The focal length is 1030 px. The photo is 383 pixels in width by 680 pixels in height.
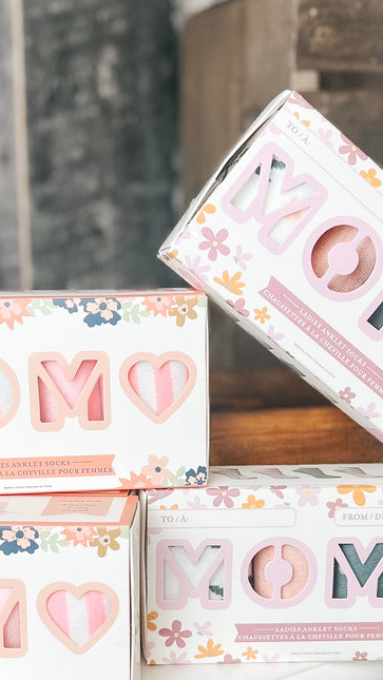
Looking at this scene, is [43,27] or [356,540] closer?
[356,540]

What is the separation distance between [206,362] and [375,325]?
11 centimetres

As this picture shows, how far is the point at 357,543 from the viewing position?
0.65 m

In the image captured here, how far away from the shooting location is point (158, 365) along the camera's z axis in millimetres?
627

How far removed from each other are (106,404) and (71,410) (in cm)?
2

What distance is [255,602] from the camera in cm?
65

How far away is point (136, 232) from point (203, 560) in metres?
0.64

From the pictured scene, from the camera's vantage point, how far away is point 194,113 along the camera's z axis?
3.96ft

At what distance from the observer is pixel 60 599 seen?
0.57m

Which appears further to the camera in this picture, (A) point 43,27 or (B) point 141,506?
(A) point 43,27

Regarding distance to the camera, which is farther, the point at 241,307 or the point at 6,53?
the point at 6,53

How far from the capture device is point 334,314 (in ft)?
2.12

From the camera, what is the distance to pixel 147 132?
4.03 feet

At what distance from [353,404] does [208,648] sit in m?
0.19

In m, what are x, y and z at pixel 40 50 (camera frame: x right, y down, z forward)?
(-0.16, -0.30, 1.12)

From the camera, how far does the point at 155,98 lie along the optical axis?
1233 millimetres

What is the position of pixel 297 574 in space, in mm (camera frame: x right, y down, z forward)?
(68, 150, 649)

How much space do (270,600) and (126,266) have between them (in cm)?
63

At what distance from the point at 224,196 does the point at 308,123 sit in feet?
0.21

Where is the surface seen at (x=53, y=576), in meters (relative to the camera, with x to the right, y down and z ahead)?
(-0.08, 0.13, 0.57)

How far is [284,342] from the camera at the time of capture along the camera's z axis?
0.65 metres
